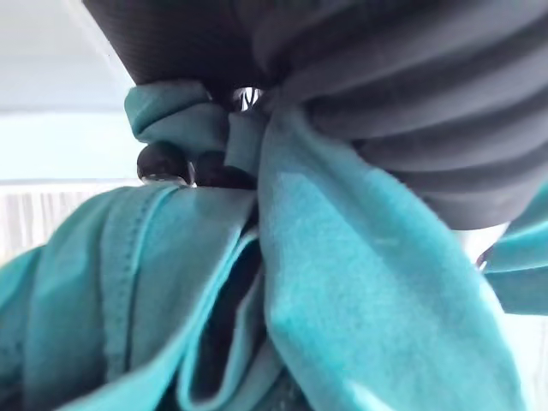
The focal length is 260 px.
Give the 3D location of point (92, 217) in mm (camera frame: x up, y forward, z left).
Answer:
(-1, 56, 40)

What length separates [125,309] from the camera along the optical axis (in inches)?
1.79

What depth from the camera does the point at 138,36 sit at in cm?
6.6

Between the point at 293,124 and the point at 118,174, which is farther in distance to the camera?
the point at 118,174

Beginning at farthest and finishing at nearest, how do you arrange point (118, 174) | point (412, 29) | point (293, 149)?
point (118, 174) → point (293, 149) → point (412, 29)

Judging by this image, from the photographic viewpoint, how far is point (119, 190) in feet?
0.28

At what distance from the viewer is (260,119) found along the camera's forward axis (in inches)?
2.61

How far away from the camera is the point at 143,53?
2.80 inches

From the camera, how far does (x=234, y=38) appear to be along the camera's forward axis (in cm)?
6.3

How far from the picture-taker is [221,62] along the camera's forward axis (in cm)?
6.9

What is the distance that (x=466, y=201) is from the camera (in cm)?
5.3

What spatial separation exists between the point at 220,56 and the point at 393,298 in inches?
2.77

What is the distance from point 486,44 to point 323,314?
4.3 centimetres

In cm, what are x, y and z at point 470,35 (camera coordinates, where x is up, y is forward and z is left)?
(2.1, 3.0, -2.2)

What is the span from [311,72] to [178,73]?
0.05 meters

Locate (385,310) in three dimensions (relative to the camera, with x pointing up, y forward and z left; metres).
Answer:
(-0.017, 0.045, -0.018)

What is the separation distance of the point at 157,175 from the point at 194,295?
0.06 metres

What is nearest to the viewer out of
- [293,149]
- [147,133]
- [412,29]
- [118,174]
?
[412,29]

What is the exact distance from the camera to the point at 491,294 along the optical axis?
1.77 inches

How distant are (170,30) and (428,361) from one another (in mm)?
89

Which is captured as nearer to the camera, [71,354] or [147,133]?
[71,354]

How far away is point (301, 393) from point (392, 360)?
1.6 centimetres

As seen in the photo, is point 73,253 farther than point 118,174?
No
